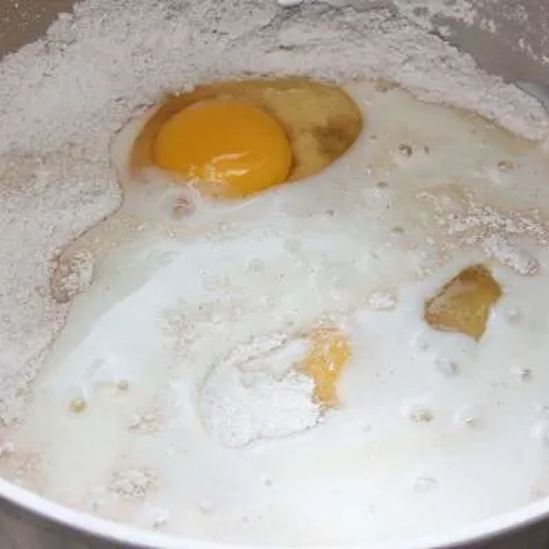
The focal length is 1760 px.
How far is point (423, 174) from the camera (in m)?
0.52
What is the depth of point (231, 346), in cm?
48.0
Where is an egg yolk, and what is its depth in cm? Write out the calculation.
Pixel: (224, 148)
Opposite edges: (155, 137), (291, 157)
Apparent size = √((291 - 155)² + (157 - 137)²) = 137 px
Real size ≈ 4.0 cm
Depth = focal length × real size / apparent size = 1760 × 4.0 / 137 = 51.4 cm
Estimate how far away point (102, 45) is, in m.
0.54
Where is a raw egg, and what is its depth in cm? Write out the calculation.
Pixel: (249, 133)
Opposite edges: (133, 150), (361, 120)
Apparent size = √((361 - 133)² + (150 - 120)²) = 230 px
Real size ≈ 6.7 cm
Depth = focal length × real size / apparent size = 1760 × 6.7 / 230 = 51.3 cm
